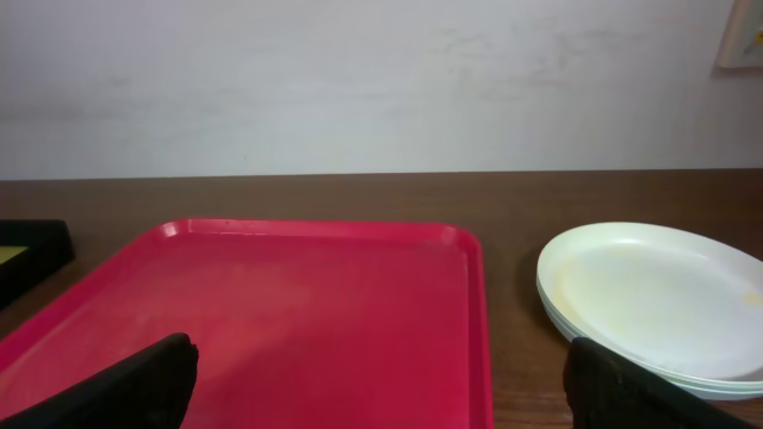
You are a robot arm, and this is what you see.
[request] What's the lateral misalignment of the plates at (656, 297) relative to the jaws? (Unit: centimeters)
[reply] About 24.0 cm right, I think.
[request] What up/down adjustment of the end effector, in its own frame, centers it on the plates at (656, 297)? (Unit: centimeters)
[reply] Go 13.3 cm down.
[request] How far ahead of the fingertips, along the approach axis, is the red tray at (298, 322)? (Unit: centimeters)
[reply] Close to 20.3 cm.
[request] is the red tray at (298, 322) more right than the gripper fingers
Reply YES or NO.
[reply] NO
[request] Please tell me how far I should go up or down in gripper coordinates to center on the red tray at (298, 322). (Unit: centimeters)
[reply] Shift 16.3 cm down.
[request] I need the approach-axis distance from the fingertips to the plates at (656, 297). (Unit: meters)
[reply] Roughly 0.202 m ahead of the tips.
